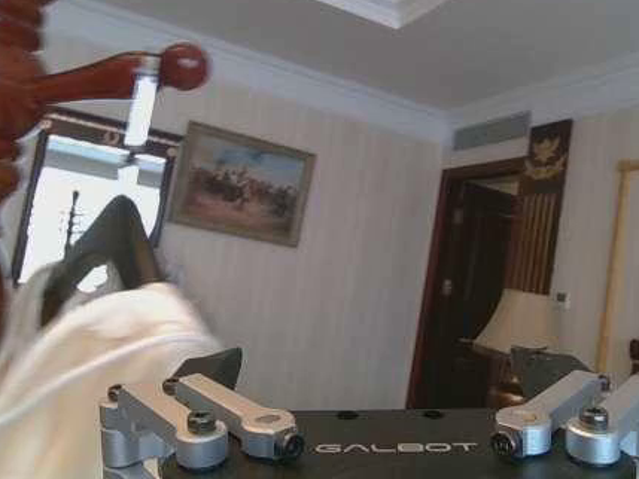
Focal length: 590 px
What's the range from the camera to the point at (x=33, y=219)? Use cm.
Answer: About 308.0 centimetres
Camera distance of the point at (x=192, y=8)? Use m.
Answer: About 3.024 metres
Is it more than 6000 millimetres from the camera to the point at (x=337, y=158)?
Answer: Nope
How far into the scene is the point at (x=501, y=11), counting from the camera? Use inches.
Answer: About 97.8 inches
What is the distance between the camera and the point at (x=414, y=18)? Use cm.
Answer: About 267.8 centimetres
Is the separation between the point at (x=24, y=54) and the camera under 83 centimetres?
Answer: Yep
